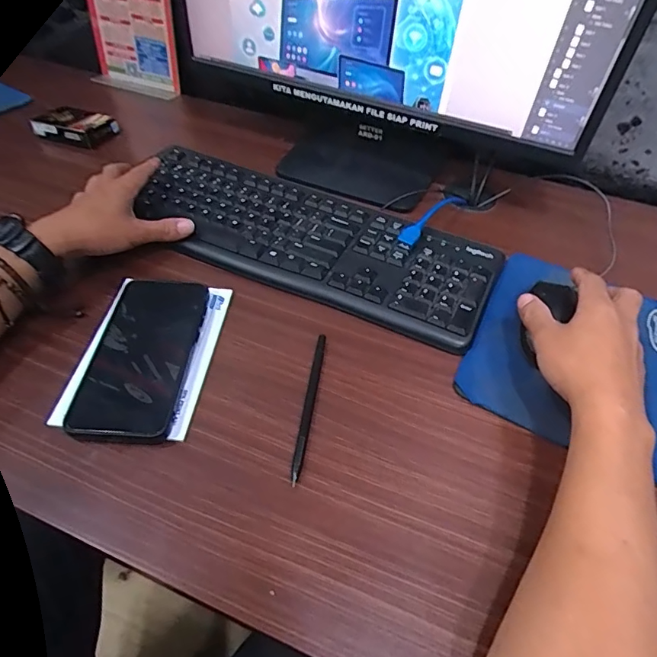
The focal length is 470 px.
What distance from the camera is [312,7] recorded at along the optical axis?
525mm

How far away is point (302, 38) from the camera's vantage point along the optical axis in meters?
0.557

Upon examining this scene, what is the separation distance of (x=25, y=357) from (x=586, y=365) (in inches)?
17.79

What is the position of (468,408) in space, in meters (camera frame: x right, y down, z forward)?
(0.117, 0.067, 0.389)

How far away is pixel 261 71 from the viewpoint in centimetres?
59.2

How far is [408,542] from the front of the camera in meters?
0.320

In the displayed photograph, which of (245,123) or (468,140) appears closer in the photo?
(468,140)

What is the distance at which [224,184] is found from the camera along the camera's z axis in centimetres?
55.8

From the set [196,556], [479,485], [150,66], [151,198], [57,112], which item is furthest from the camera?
[150,66]

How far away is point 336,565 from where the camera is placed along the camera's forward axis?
30.9 cm

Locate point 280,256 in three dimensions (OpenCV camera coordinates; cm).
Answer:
(-4.9, -7.4, 48.0)

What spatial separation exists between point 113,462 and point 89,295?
188mm

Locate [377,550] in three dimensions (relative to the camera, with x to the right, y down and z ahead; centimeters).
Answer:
(3.3, 15.0, 31.5)

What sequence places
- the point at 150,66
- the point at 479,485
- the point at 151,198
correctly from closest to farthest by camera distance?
the point at 479,485
the point at 151,198
the point at 150,66

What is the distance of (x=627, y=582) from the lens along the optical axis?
0.792ft

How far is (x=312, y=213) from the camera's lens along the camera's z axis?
0.527 metres

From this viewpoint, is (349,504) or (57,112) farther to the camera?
(57,112)

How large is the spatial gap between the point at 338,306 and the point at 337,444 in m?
0.142

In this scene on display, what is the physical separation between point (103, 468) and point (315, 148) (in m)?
0.488

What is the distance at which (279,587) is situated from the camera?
0.298 m

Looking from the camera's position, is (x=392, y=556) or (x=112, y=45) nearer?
(x=392, y=556)

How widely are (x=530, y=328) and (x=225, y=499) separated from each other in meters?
0.271

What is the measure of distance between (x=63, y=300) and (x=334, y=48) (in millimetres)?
402
